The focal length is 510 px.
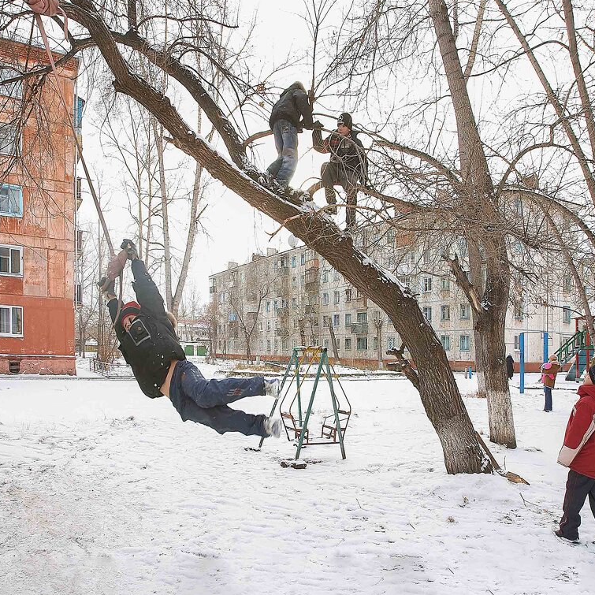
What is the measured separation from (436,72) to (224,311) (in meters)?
4.69

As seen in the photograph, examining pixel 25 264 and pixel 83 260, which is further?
pixel 25 264

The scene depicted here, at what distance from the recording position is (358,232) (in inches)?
192

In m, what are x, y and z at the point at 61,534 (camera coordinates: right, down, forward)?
(-2.30, 2.32, 5.02)

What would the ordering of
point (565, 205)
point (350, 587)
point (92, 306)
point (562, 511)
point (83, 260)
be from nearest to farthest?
1. point (350, 587)
2. point (562, 511)
3. point (565, 205)
4. point (83, 260)
5. point (92, 306)

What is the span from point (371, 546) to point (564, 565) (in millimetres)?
1566

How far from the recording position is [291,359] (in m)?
7.47

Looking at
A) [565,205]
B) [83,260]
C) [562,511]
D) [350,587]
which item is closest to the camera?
[350,587]

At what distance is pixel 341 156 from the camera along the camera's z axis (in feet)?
14.8

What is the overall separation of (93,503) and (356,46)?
5.66 meters

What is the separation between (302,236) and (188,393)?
7.31 feet

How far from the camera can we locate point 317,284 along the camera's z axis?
861 cm

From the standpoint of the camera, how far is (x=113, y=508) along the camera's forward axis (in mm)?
5658

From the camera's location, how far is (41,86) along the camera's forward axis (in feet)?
15.9

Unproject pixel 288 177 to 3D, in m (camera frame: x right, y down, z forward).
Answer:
(-0.08, -1.00, 4.25)

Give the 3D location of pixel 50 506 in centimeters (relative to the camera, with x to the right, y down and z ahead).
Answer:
(-274, 232, 571)

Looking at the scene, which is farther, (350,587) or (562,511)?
(562,511)

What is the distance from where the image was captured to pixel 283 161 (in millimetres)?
4230

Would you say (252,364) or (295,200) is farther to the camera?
(252,364)

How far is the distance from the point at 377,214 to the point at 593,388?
231 cm

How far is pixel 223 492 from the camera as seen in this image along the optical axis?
6.13m

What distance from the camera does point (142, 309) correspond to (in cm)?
280

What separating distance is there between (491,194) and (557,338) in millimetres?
27226
